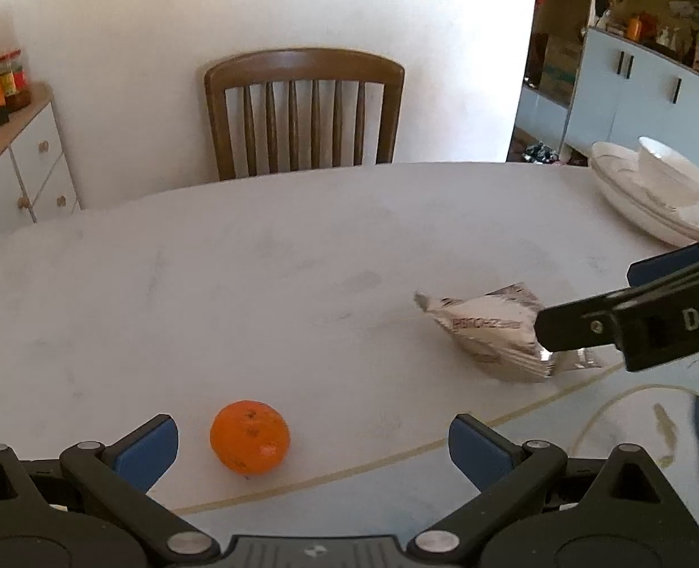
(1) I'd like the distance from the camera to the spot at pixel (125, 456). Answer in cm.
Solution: Relative to the camera, the spot at pixel (125, 456) sits at a depth of 9.0 centimetres.
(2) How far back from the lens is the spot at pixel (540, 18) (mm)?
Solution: From the viewpoint of this photo, the spot at pixel (540, 18) is 2233 millimetres away.
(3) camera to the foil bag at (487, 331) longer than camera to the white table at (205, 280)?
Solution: No.
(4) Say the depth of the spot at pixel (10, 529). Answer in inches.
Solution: Looking through the camera, the spot at pixel (10, 529) is about 1.8 inches away.
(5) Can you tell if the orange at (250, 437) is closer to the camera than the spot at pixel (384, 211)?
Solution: Yes.
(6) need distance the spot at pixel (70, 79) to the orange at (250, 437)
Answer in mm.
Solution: The Euclidean distance from the spot at pixel (70, 79) to the orange at (250, 437) measures 956 millimetres.
